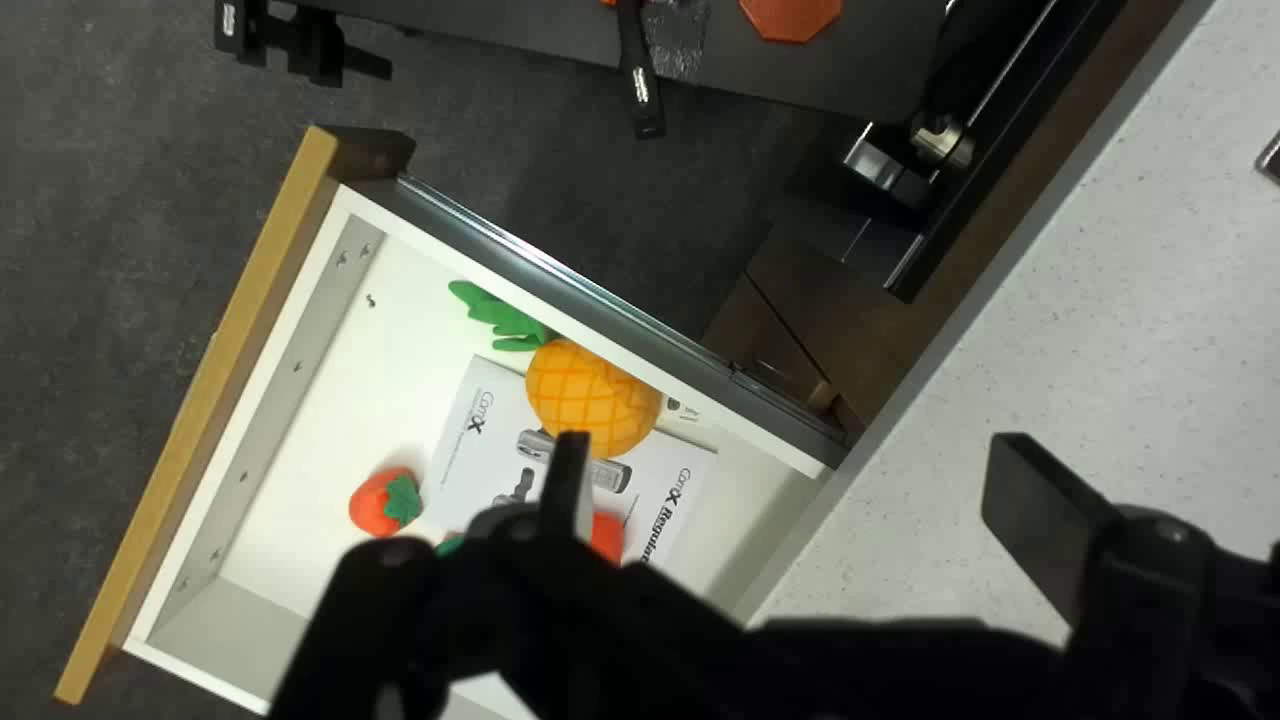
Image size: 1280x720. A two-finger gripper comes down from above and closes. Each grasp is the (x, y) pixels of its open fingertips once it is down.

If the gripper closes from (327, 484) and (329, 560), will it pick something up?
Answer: No

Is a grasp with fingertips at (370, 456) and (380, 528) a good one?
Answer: Yes

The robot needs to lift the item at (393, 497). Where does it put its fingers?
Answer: [[381, 538], [396, 445]]

